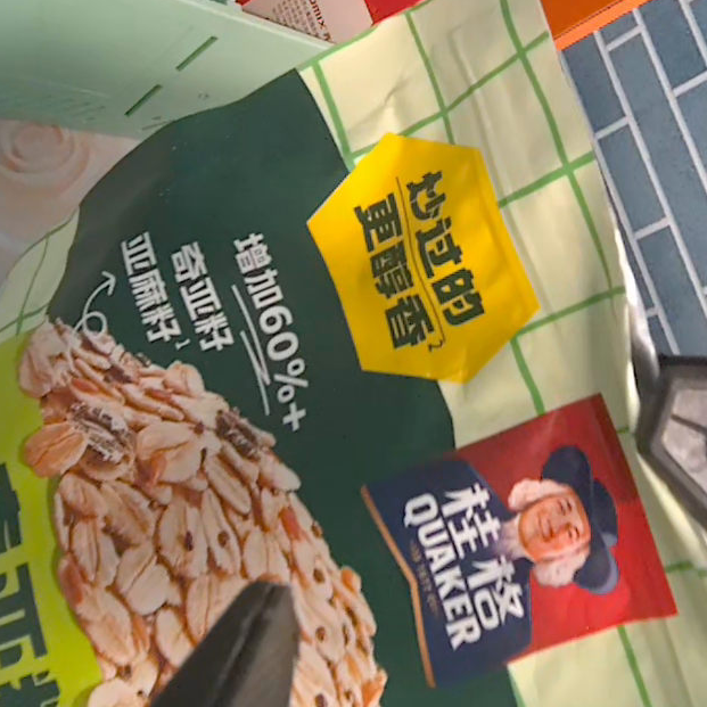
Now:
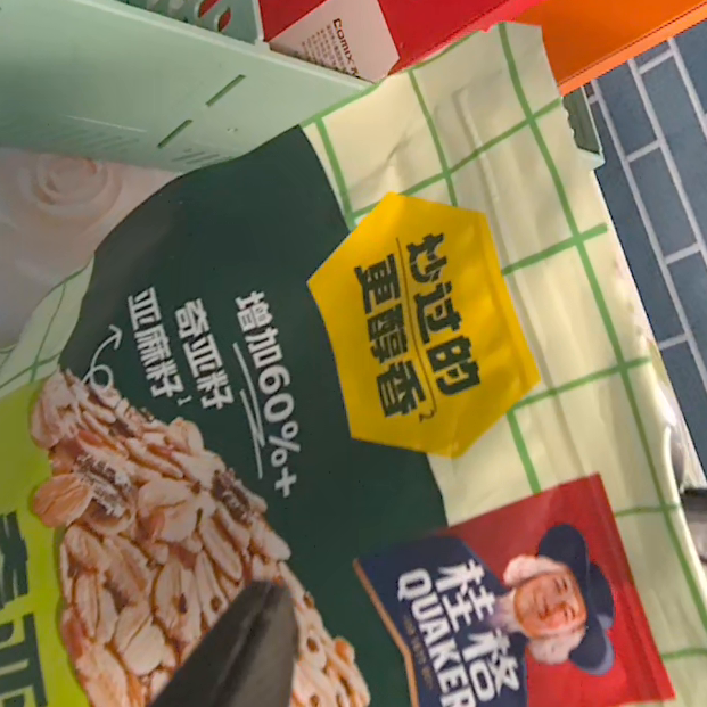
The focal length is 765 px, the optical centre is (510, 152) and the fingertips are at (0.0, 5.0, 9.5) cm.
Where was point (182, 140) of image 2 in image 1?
[151, 107]
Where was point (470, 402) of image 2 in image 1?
[476, 331]
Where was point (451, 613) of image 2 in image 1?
[456, 539]
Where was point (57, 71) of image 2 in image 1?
[23, 30]
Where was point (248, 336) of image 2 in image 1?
[247, 278]
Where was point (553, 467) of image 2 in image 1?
[556, 390]
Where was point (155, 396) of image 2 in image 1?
[152, 341]
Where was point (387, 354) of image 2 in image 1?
[393, 289]
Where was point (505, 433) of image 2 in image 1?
[510, 359]
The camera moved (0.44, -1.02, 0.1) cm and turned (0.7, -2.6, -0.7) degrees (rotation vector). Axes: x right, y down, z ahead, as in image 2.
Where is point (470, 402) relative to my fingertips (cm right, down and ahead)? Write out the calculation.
In image 1: (476, 331)
Lens distortion: small
With the camera's turn undone = (476, 331) rotated by (-0.7, 2.6, 0.7) degrees = (508, 340)
Shift in y = 340 - 402 = -62 px
Pixels from centre = 340 - 152 = 188 px
Depth = (focal length · move down - pixels from centre · move ahead) / shift = (765 · (-1.02) - 188 · 0.1) / (-62) = (-780.3 - 18.8) / (-62) = -799.1 / (-62) = 12.9 cm
Right of the camera ≈ -0.7 cm
Down from the camera ≈ 3.9 cm
Offset = (right, down, depth) - fingertips = (-0.7, 3.9, 12.9) - (0.0, 5.0, 9.5) = (-0.7, -1.1, 3.4) cm
Between the fingers? no
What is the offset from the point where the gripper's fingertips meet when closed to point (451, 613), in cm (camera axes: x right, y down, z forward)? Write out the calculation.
In image 1: (456, 539)
Lens distortion: small, but non-square pixels can throw off triangulation
Depth ≈ 12.5 cm
Right of the camera ≈ -0.9 cm
Down from the camera ≈ 7.0 cm
Offset = (right, down, depth) - fingertips = (-0.9, 7.0, 12.5) - (0.0, 5.0, 9.5) = (-0.9, 2.0, 3.0) cm
Between the fingers? no
